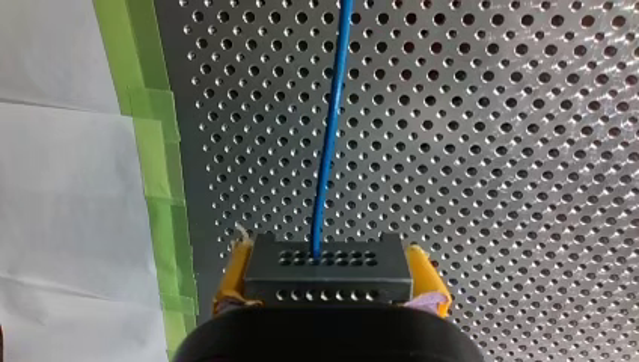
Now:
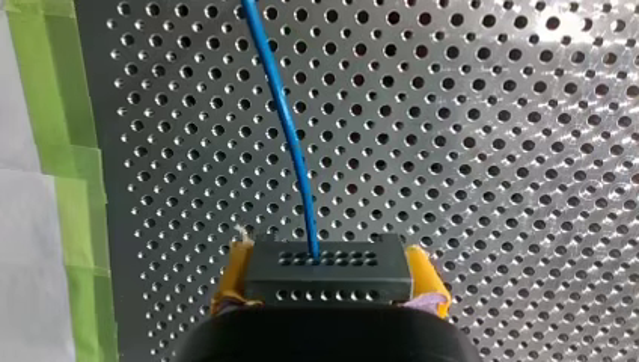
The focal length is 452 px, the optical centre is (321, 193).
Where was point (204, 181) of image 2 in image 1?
[266, 120]
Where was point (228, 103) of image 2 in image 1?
[288, 45]
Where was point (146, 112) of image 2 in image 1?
[213, 56]
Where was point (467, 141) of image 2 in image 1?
[516, 75]
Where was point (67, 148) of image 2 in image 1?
[143, 91]
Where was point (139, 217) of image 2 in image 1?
[209, 153]
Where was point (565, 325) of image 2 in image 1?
[601, 247]
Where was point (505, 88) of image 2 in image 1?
[556, 22]
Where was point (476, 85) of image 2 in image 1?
[528, 20]
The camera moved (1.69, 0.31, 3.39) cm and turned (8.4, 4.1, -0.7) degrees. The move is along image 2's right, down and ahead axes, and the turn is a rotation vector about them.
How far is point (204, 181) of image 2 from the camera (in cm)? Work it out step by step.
Same point in image 1: (266, 120)
Lens distortion: small
Without the rotation = (266, 120) rotated by (-8.4, -4.1, 0.7) degrees = (234, 186)
Parallax in x = 234 - 204 = 30 px
Pixels from centre = 234 - 321 = -87 px
Depth = (focal length × move right - pixels from centre × move ahead) / parallax = (452 × 1.69 - (-87) × 3.39) / 30 = (763.88 - (-294.93)) / 30 = 1058.81 / 30 = 35.3 cm
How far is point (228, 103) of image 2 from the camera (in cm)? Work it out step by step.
Same point in image 1: (288, 45)
Lens distortion: small
Without the rotation = (288, 45) rotated by (-8.4, -4.1, 0.7) degrees = (258, 114)
Parallax in x = 258 - 228 = 30 px
Pixels from centre = 258 - 321 = -63 px
Depth = (focal length × move right - pixels from centre × move ahead) / parallax = (452 × 1.69 - (-63) × 3.39) / 30 = (763.88 - (-213.57)) / 30 = 977.45 / 30 = 32.6 cm
